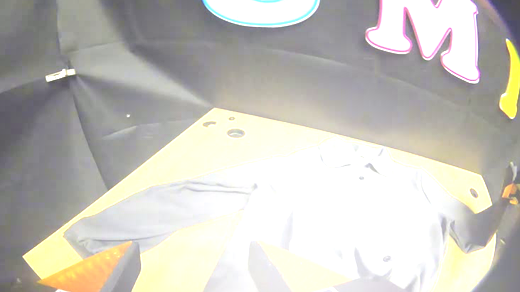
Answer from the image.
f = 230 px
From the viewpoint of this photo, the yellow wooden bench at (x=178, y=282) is 26.5 centimeters away.
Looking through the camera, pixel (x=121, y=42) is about 58.5 centimeters away.
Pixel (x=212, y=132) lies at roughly 67.4 centimeters from the camera.
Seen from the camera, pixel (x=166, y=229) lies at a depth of 34.1 centimeters.
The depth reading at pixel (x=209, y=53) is 58.5 centimeters.
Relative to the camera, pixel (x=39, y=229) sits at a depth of 46.3 centimeters.
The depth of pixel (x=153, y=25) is 53.9 centimeters.
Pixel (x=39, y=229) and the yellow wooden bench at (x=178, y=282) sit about 67.5 centimeters from each other.
